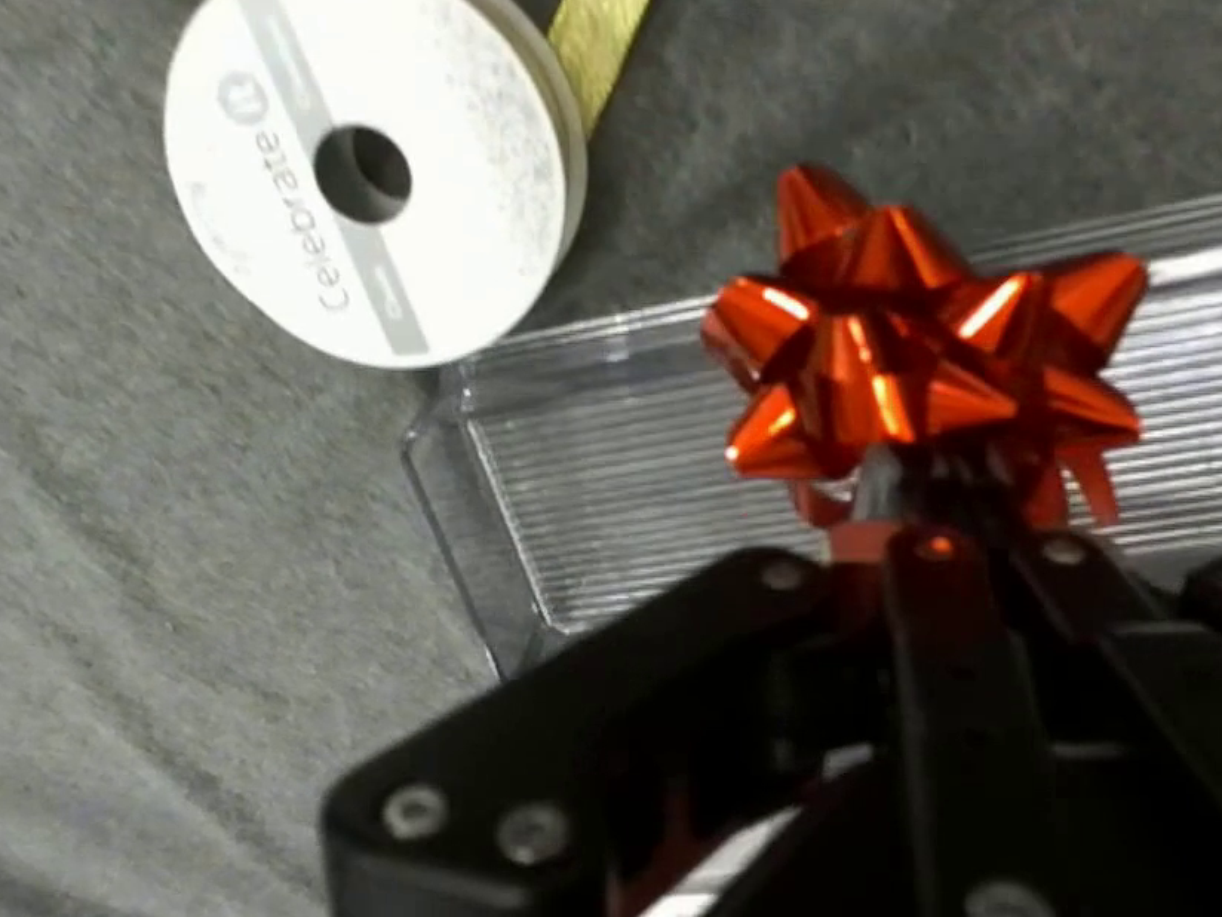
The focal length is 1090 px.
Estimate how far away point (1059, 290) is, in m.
0.15
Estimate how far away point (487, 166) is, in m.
0.21
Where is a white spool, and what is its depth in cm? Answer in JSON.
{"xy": [341, 39], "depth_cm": 20.3}
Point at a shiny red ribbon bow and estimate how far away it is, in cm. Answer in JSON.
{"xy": [883, 347], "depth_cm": 14.9}
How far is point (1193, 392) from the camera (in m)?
0.23
